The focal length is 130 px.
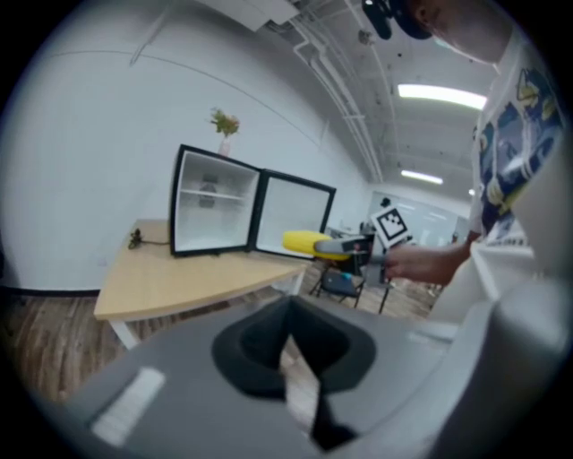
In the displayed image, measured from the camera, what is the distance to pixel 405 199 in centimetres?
384.2

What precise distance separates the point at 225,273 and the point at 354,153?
4239 millimetres

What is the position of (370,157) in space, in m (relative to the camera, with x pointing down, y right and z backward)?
(-1.901, 2.197, -2.992)

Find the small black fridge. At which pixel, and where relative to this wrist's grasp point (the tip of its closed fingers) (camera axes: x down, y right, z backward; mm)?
(213,202), offset (-215, -449, -632)

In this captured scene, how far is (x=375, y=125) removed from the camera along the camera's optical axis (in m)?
2.594

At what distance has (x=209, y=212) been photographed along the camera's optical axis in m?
0.738

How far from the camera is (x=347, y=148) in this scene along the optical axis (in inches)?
114.90

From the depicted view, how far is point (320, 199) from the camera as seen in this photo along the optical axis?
2.337 feet

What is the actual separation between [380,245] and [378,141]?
15.140 ft

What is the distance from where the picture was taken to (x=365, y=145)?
255.5cm

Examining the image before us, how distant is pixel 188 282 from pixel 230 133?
0.767 m

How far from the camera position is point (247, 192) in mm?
730

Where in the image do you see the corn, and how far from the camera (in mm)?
(306, 241), 284 mm

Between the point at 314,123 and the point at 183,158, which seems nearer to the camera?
the point at 183,158

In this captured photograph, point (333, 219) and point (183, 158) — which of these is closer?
point (183, 158)

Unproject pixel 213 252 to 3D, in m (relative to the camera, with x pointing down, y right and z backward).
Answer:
(0.117, -0.368, -0.620)

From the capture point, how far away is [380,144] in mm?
3201

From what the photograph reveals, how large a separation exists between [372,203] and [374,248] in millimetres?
5695

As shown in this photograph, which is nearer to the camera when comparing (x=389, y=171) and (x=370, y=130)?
(x=370, y=130)
